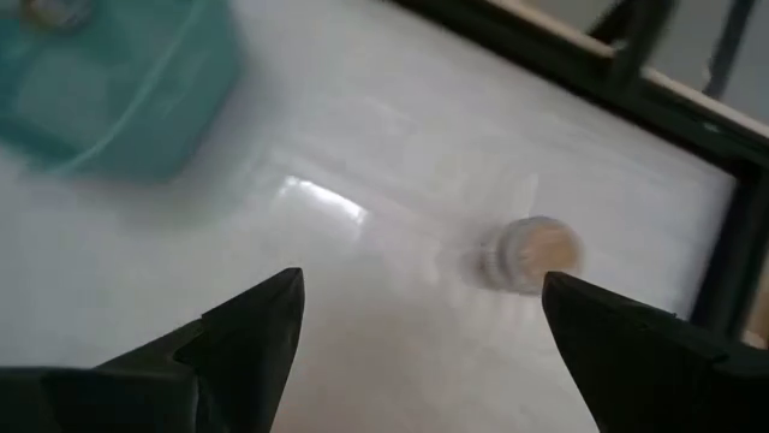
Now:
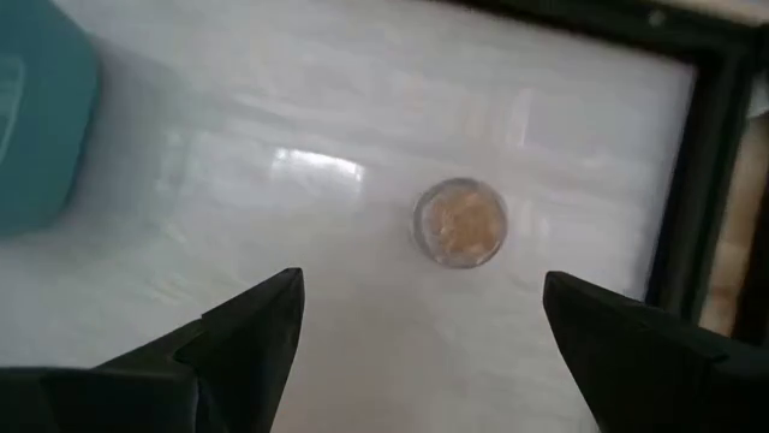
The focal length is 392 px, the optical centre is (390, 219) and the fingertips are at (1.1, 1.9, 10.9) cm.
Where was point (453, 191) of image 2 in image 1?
[542, 223]
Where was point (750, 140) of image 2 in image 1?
out of view
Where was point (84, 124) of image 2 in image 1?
[214, 105]
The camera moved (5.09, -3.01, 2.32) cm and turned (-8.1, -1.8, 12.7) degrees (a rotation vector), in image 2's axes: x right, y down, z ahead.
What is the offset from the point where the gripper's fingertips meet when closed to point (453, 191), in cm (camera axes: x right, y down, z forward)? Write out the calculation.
Same point in image 1: (542, 223)
Lens distortion: small
With the camera's turn undone = (542, 223) rotated by (8.1, 1.8, -12.7) degrees = (549, 131)
Disparity in x = 549 − 453 = 96 px
Pixels from centre = 549 − 390 = 159 px
Depth = (focal length × move right − pixels from centre × move ahead) / disparity = (392 × 5.09 − 159 × 2.32) / 96 = (1995.28 − 368.88) / 96 = 1626.4 / 96 = 16.9 cm
Right of the camera = (x − centre x) × depth / focal length = (453 − 390) × 16.9 / 392 = 2.7 cm
Down from the camera = (y − centre y) × depth / focal length = (191 − 219) × 16.9 / 392 = -1.2 cm
Offset = (right, down, depth) − fingertips = (2.7, -1.2, 16.9) − (1.1, 1.9, 10.9) = (1.6, -3.1, 6.0) cm
Between the fingers? no
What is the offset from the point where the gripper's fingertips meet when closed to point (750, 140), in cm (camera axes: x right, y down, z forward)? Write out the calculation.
Same point in image 1: out of view, so can't triangulate
Depth by eye ≈ 21.7 cm
Right of the camera ≈ 20.2 cm
Down from the camera ≈ -4.4 cm
Offset = (right, down, depth) − fingertips = (20.2, -4.4, 21.7) − (1.1, 1.9, 10.9) = (19.1, -6.3, 10.8) cm
Between the fingers? no
